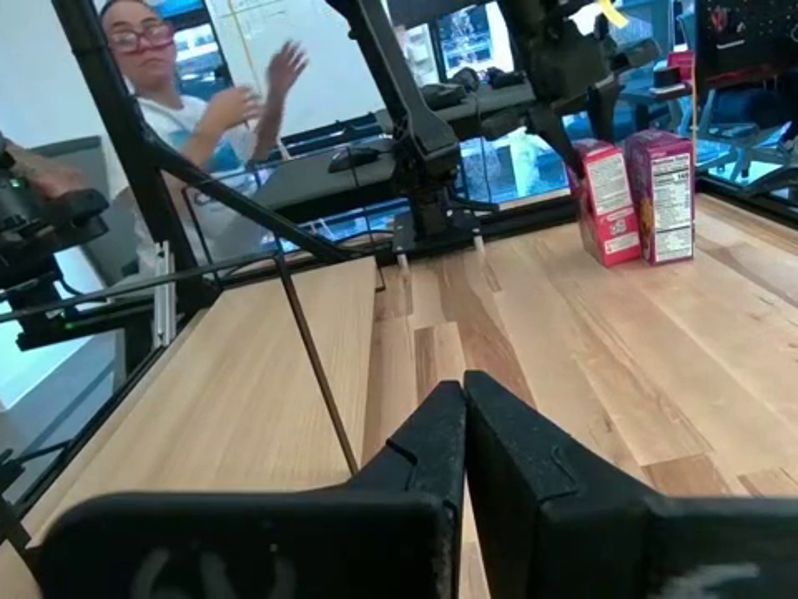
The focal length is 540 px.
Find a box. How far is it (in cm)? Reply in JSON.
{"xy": [602, 197], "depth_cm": 55.7}
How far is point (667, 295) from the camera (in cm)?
49.8
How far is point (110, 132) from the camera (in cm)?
68.1
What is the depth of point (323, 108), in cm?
333.0
